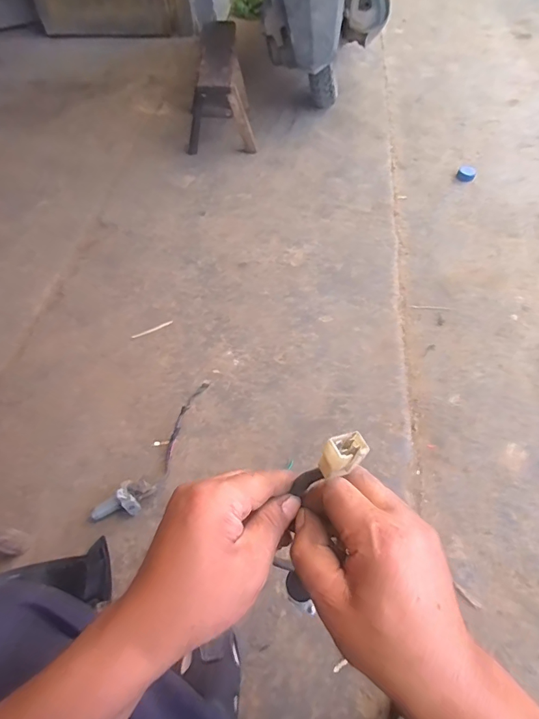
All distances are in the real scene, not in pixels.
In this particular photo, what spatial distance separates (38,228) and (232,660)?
125.4cm

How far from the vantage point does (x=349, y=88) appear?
1.773 meters

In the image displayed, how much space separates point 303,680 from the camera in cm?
64.7

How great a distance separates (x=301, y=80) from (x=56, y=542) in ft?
7.030

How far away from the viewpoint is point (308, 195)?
1372mm

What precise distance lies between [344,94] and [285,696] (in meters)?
2.025

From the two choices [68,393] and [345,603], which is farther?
[68,393]

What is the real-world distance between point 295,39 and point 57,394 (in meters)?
1.373

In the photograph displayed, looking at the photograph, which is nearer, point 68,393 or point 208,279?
point 68,393

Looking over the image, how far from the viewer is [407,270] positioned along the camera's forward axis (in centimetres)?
121.7

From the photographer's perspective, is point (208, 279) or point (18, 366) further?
point (208, 279)

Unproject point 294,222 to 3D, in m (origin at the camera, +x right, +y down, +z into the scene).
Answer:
(0.079, -0.431, 1.278)

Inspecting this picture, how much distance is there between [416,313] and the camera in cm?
110.5

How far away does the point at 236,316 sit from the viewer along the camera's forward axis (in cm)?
106.3

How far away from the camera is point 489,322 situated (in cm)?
109.1

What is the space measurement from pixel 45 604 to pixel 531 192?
1.726m

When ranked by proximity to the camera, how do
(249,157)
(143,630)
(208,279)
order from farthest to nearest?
(249,157) > (208,279) > (143,630)

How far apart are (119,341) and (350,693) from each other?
2.764 feet

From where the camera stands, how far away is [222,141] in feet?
5.036

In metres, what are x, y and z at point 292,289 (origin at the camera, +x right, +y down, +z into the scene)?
(0.064, -0.193, 1.124)

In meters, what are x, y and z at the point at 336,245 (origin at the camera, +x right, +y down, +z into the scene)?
(0.205, -0.345, 1.236)

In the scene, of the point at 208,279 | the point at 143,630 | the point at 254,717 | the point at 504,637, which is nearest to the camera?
the point at 143,630

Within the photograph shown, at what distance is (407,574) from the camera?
22.7 centimetres
